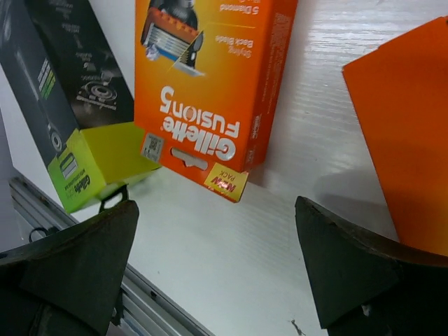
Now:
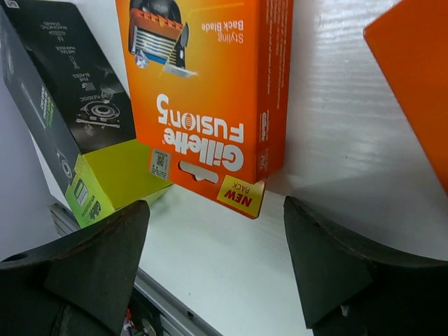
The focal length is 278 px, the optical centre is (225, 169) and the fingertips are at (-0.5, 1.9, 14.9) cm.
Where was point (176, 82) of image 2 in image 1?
[183, 78]
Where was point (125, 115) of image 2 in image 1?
[122, 99]
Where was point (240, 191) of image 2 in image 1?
[226, 178]
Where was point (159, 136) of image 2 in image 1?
[159, 123]
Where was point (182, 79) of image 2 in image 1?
[189, 77]
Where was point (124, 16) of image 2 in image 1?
[141, 12]
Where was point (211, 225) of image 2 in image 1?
[192, 207]
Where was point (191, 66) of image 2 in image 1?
[200, 67]
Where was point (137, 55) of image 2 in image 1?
[149, 48]
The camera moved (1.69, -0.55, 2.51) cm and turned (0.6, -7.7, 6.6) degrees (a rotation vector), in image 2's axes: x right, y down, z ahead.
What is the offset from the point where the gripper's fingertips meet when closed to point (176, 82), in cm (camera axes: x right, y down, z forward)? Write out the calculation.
Match in image 1: (183, 78)
Lens distortion: small
Without the rotation = (183, 78) rotated by (-0.6, 7.7, -6.6) degrees = (211, 86)
Disparity in x = 211 - 176 = 35 px
Pixels from centre = 211 - 225 = -14 px
Depth = (focal length × move right - pixels from centre × move ahead) / disparity = (278 × 1.69 - (-14) × 2.51) / 35 = (469.82 - (-35.14)) / 35 = 504.96 / 35 = 14.4 cm
Right of the camera = (x - centre x) × depth / focal length = (176 - 225) × 14.4 / 278 = -2.5 cm
Down from the camera = (y - centre y) × depth / focal length = (82 - 169) × 14.4 / 278 = -4.5 cm
From the fingertips = (right, down, depth) - fingertips = (-2.5, -4.5, 14.4) - (-0.5, 1.9, 14.9) = (-2.0, -6.4, -0.5) cm
Between the fingers? no
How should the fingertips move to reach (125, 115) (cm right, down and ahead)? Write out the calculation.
Match in image 1: (122, 99)
Lens distortion: small
Without the rotation = (122, 99) rotated by (-0.6, 7.7, -6.6) degrees = (156, 115)
Disparity in x = 156 - 125 = 31 px
Pixels from centre = 156 - 225 = -69 px
Depth = (focal length × move right - pixels from centre × move ahead) / disparity = (278 × 1.69 - (-69) × 2.51) / 31 = (469.82 - (-173.19)) / 31 = 643.01 / 31 = 20.7 cm
Right of the camera = (x - centre x) × depth / focal length = (125 - 225) × 20.7 / 278 = -7.4 cm
Down from the camera = (y - centre y) × depth / focal length = (115 - 169) × 20.7 / 278 = -4.0 cm
From the fingertips = (right, down, depth) - fingertips = (-7.4, -4.0, 20.7) - (-0.5, 1.9, 14.9) = (-6.9, -5.9, 5.8) cm
Between the fingers? no
